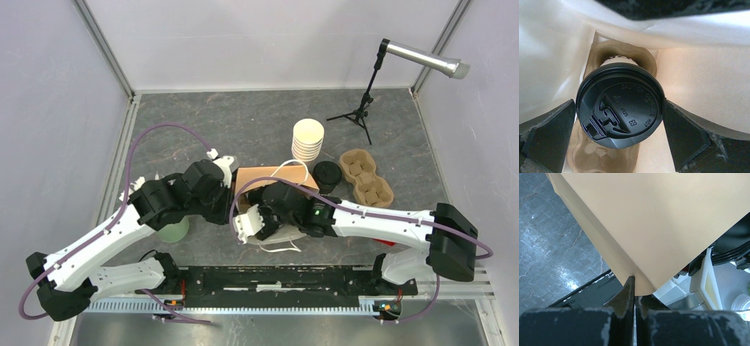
> How far from the camera would you say the upright takeout coffee at [621, 114] is, in centimeters?
14 cm
